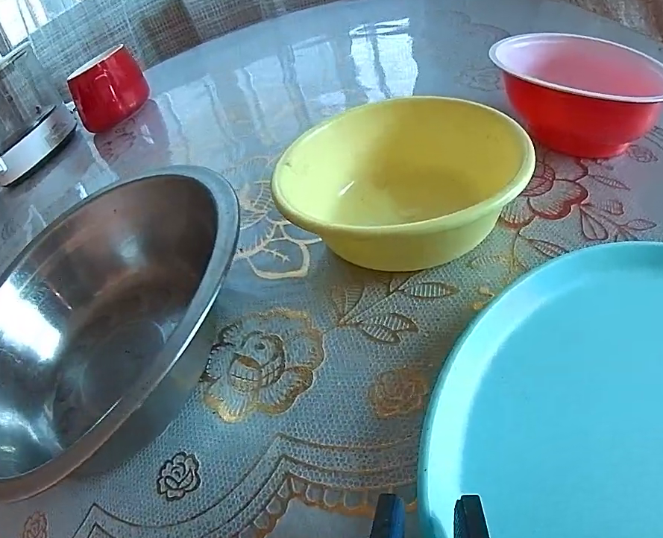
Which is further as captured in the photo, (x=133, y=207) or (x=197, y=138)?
(x=197, y=138)

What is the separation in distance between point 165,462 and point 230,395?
1.55 inches

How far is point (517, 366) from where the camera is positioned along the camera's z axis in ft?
0.495

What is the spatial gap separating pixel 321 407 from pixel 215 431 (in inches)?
1.76

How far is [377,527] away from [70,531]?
0.153 meters

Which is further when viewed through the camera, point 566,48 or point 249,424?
point 566,48

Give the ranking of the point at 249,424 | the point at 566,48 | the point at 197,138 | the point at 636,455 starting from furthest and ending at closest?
the point at 197,138, the point at 566,48, the point at 249,424, the point at 636,455

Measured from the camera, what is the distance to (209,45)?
660mm

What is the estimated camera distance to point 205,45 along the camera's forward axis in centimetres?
66.3

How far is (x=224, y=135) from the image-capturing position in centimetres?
36.3

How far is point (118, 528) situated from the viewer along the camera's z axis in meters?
0.151

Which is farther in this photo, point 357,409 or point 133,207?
point 133,207

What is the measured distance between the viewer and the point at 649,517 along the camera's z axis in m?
0.102

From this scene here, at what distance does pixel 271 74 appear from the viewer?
45.1cm

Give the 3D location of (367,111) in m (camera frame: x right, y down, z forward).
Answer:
(0.016, -0.086, 0.238)

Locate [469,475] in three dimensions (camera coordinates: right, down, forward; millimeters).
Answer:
(43, 64, 128)

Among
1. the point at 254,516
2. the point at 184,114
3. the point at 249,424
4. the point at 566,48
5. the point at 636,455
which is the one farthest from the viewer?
the point at 184,114

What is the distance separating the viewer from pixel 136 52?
0.868 meters

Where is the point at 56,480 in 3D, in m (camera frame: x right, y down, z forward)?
(-0.089, 0.056, 0.113)

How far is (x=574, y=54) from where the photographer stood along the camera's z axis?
0.263 m

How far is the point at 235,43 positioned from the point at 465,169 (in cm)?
52.6

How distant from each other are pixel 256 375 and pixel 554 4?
63.7cm

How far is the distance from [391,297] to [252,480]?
0.094 metres
